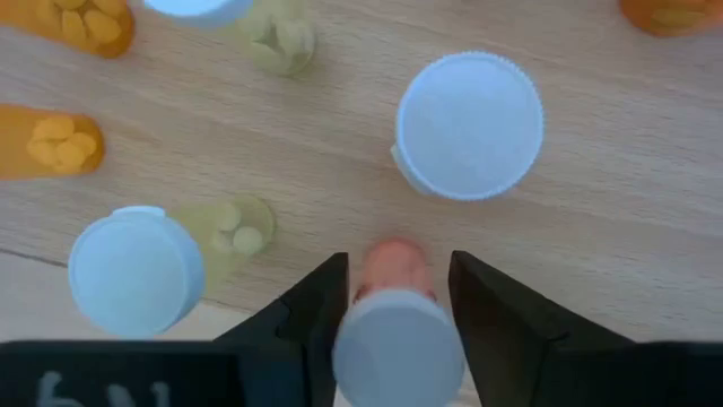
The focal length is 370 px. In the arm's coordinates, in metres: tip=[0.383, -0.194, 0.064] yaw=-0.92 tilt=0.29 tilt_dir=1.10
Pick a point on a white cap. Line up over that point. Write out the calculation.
White cap: at (398, 338)
Where the gripper would land: (400, 267)
Offset right in the picture: about 0.001 m
Offset up in the picture: about -0.003 m
Picture right, in the arm's axes = (cos(yaw), sin(yaw)) = (cos(-0.92), sin(-0.92)) = (0.606, -0.796)
Picture up, in the arm's axes = (-sin(yaw), cos(yaw)) = (0.796, 0.606)
Move = offset right * picture right + offset up * picture up = 0.001 * (0.606, -0.796) + (-0.003) * (0.796, 0.606) = (-0.002, -0.003) m
Goal = tip + move = (0.383, -0.194) + (-0.002, -0.003) = (0.381, -0.197) m
Length of the move = sqrt((-0.002)^2 + (-0.003)^2) = 0.004 m
Already lined up (within 0.02 m)? 0.004 < 0.02, so yes
